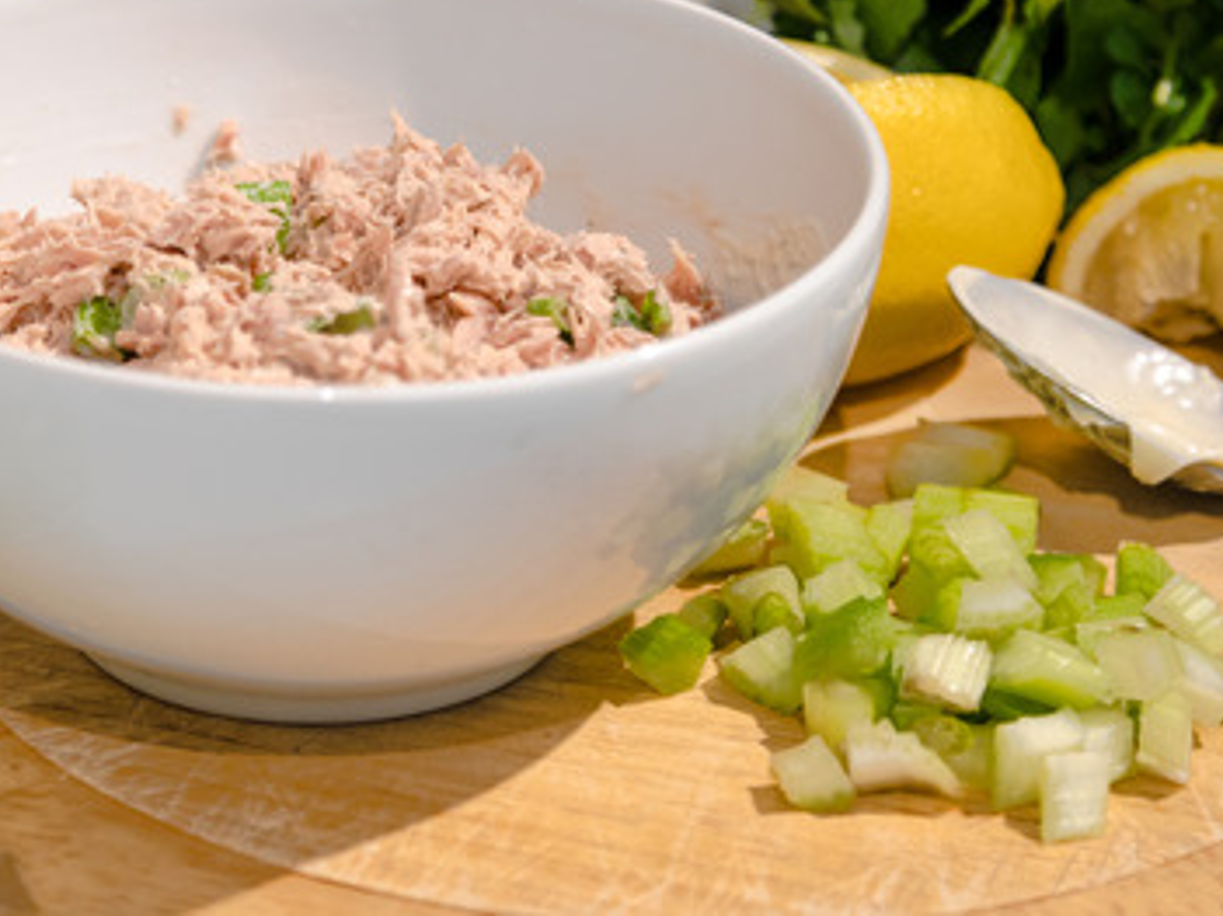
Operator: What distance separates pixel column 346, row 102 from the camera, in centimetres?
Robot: 70.1
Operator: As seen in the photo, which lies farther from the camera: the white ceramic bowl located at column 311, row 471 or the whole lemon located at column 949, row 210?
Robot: whole lemon
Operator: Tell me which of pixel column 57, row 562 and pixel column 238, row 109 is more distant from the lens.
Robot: pixel column 238, row 109
